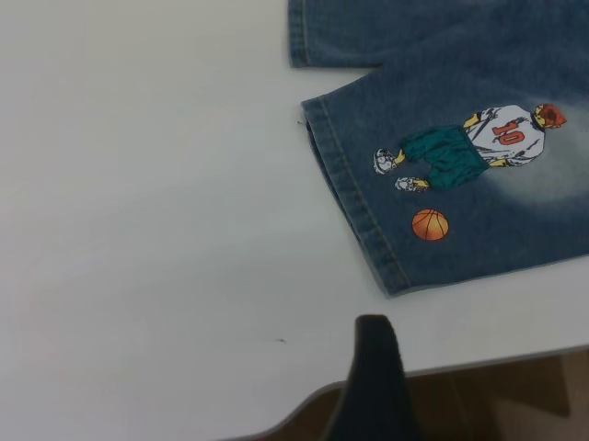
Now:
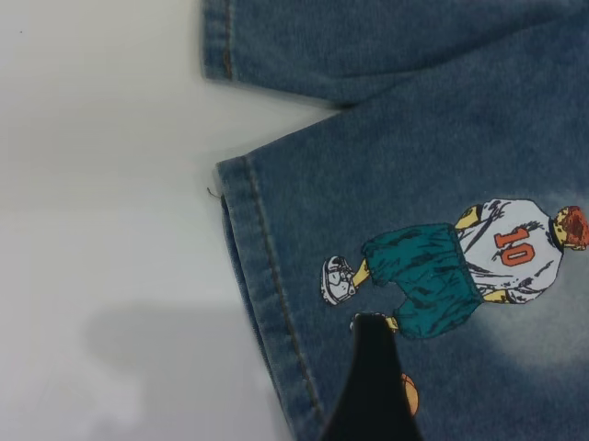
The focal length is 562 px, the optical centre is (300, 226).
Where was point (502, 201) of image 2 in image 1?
[495, 108]
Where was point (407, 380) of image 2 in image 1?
[438, 214]
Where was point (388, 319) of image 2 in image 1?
[421, 181]
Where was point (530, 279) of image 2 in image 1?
[523, 151]
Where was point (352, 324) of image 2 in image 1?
[396, 184]
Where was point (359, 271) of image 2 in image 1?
[398, 156]
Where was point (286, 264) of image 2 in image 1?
[349, 155]
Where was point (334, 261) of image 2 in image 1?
[380, 151]
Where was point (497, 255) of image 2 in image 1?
[496, 139]
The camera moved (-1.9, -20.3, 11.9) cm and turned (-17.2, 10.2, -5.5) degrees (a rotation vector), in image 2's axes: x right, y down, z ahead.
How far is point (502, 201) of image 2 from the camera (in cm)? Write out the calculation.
In image 1: (495, 108)
Lens distortion: small
Corrected for the turn = (495, 108) rotated by (17.2, -10.2, 5.5) degrees = (422, -58)
Disparity in y = -58 - 201 = -259 px
Pixels from centre = -58 - 226 = -284 px
Depth = (focal length * move down - pixels from centre * move ahead) / disparity = (562 * (-20.3) - (-284) * 11.9) / (-259) = (-11408.6 - (-3379.6)) / (-259) = -8029 / (-259) = 31.0 cm
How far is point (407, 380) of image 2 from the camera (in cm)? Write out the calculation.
In image 1: (438, 214)
Lens distortion: small
Corrected for the turn = (438, 214) rotated by (17.2, -10.2, 5.5) degrees = (348, 51)
Disparity in y = 51 - 380 = -329 px
Pixels from centre = 51 - 226 = -175 px
Depth = (focal length * move down - pixels from centre * move ahead) / disparity = (562 * (-20.3) - (-175) * 11.9) / (-329) = (-11408.6 - (-2082.5)) / (-329) = -9326.1 / (-329) = 28.3 cm
